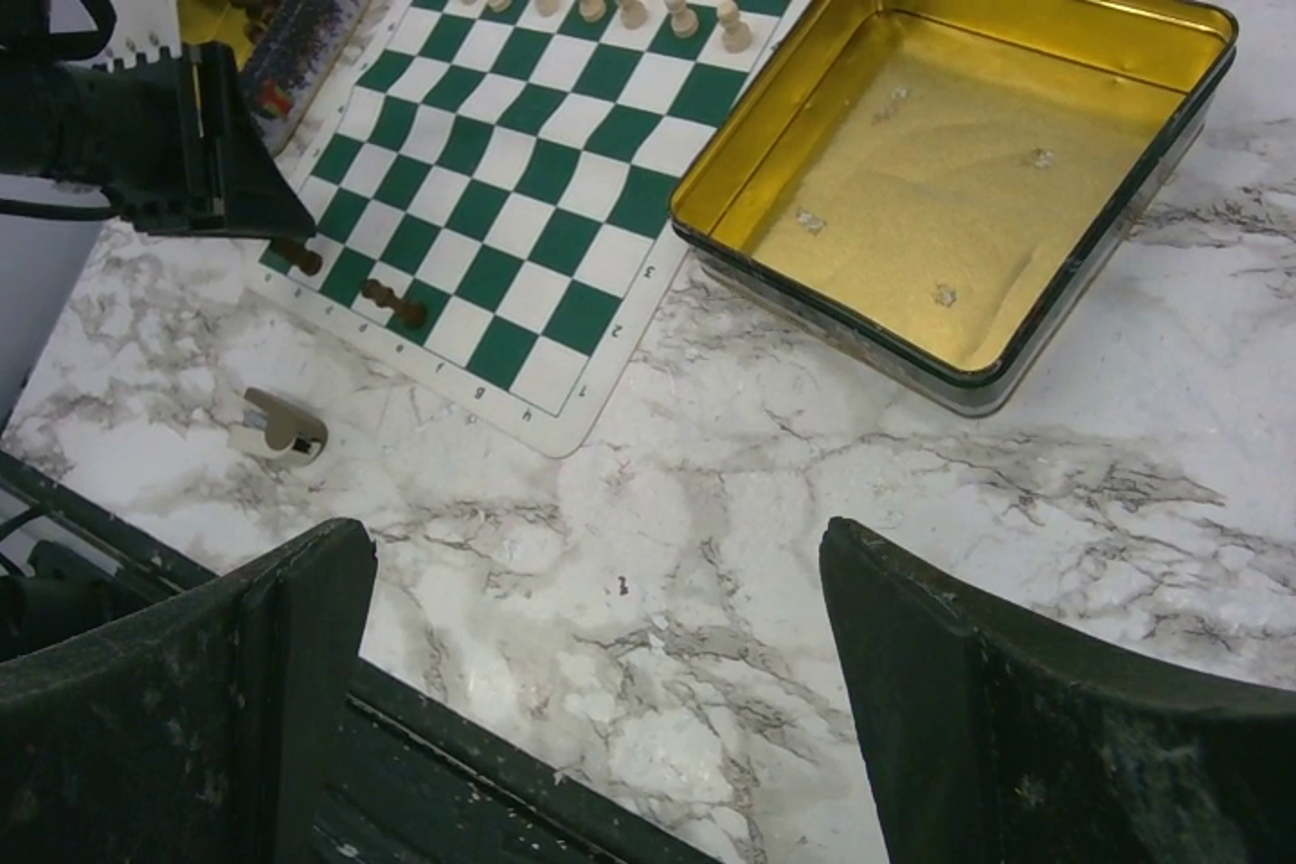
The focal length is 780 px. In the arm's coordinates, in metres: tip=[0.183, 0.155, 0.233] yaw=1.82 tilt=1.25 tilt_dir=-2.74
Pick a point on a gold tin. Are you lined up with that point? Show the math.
Gold tin: pixel (931, 170)
Spot straight below the gripper: (817, 636)
Gap right in the picture ≈ 0.076 m
Gap up in the picture ≈ 0.213 m
Picture right, in the arm's axes = (cos(yaw), sin(yaw)) = (cos(1.82), sin(1.82)) = (-0.247, 0.969)
Picture up, in the arm's axes = (-sin(yaw), cos(yaw)) = (-0.969, -0.247)
Move = gap right * picture right + gap up * picture up = 0.076 * (-0.247, 0.969) + 0.213 * (-0.969, -0.247) = (-0.225, 0.021) m
Goal = tip + move = (0.183, 0.155) + (-0.225, 0.021) = (-0.042, 0.176) m
Length of the move = sqrt((-0.225)^2 + 0.021^2) = 0.226 m
Lined up (within 0.02 m)? 0.226 >= 0.02, so no
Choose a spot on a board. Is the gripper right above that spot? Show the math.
Board: pixel (495, 162)
Spot straight below the gripper: (817, 636)
Gap right in the picture ≈ -0.174 m
Gap up in the picture ≈ 0.299 m
Picture right, in the arm's axes = (cos(yaw), sin(yaw)) = (cos(1.82), sin(1.82)) = (-0.247, 0.969)
Picture up, in the arm's axes = (-sin(yaw), cos(yaw)) = (-0.969, -0.247)
Move = gap right * picture right + gap up * picture up = -0.174 * (-0.247, 0.969) + 0.299 * (-0.969, -0.247) = (-0.247, -0.242) m
Goal = tip + move = (0.183, 0.155) + (-0.247, -0.242) = (-0.064, -0.087) m
Length of the move = sqrt((-0.247)^2 + (-0.242)^2) = 0.346 m
Lined up (within 0.02 m)? 0.346 >= 0.02, so no
